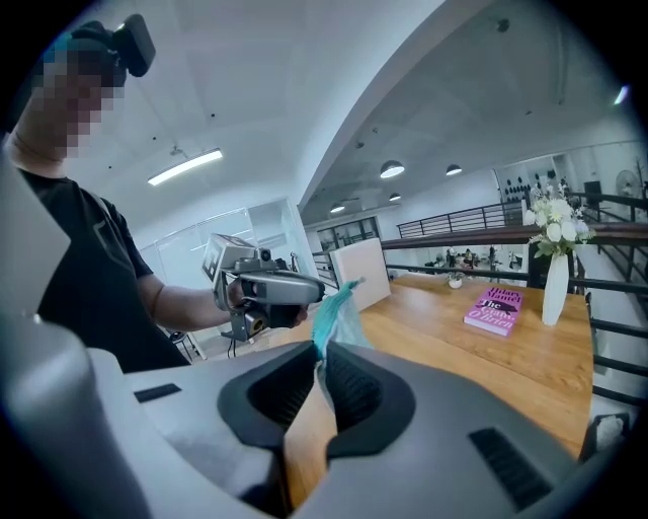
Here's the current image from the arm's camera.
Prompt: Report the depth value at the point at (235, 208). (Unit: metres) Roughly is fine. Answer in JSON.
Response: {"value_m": 2.69}

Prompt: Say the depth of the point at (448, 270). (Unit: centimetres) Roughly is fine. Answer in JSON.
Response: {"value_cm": 80}

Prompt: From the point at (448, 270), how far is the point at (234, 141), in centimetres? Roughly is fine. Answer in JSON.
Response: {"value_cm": 350}

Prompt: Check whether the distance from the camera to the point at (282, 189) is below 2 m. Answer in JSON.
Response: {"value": false}

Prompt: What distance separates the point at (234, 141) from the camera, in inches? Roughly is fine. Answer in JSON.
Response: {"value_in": 81}

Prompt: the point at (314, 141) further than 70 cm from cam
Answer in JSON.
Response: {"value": true}

